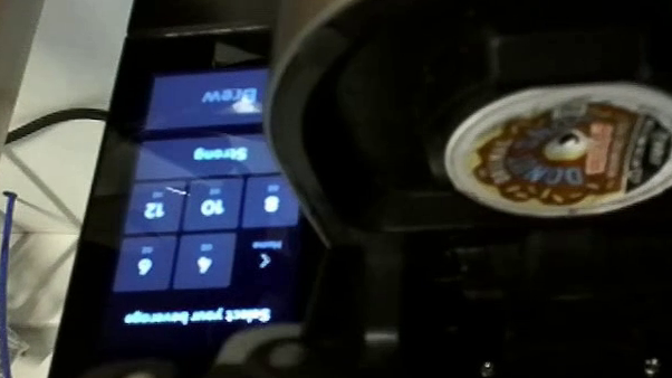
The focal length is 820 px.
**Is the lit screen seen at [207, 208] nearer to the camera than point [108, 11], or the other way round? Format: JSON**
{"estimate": "lit screen seen at [207, 208]"}

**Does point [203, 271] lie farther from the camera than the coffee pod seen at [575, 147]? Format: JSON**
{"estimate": true}

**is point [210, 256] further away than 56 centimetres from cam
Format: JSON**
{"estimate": false}

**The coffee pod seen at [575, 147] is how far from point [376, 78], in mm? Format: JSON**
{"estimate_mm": 43}

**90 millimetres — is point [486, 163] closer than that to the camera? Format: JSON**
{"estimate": false}

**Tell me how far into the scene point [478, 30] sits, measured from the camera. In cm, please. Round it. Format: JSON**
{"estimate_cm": 14}

